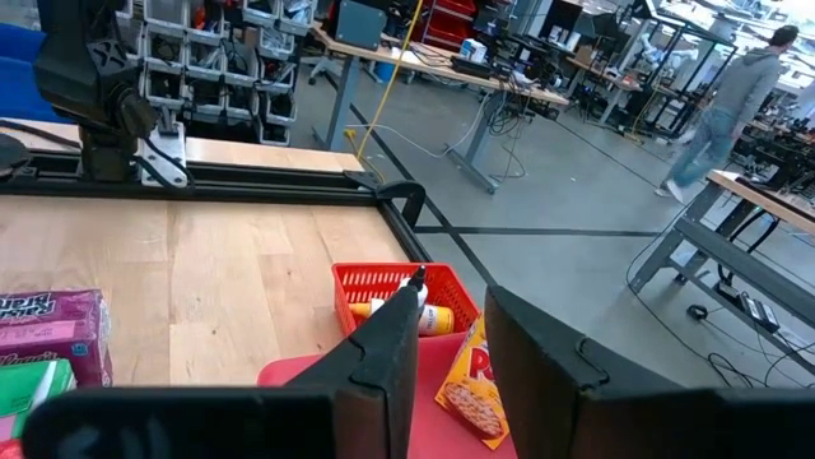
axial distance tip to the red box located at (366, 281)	12.6in
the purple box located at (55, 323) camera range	8.8in
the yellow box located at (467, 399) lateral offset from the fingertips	Right by 1.7in
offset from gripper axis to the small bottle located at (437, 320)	Right by 0.8in; down by 7.8in
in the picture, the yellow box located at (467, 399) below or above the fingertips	Below
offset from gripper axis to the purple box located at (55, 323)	Left by 8.1in; down by 2.8in
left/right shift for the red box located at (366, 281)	Left by 2.4in
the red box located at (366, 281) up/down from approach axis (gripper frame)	Down by 6.3in
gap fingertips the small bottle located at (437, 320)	14.1in
